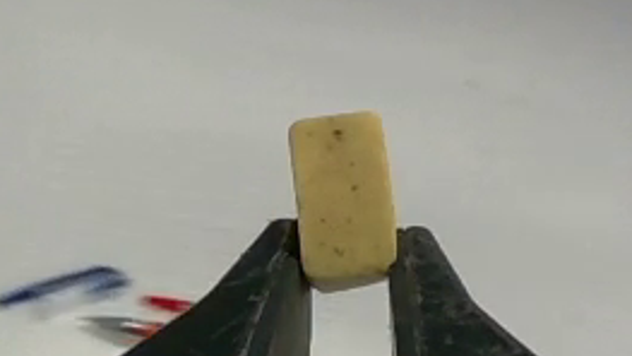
**How wide does the tan eraser measure?**
1.4 cm

**How long is the tan eraser, as best you can tell?
1) 6.9 cm
2) 2.5 cm
3) 4.1 cm**
2

**How far off is the tan eraser from whoever took this picture?
1) 13.3 cm
2) 22.5 cm
3) 7.8 cm
4) 38.1 cm**
1

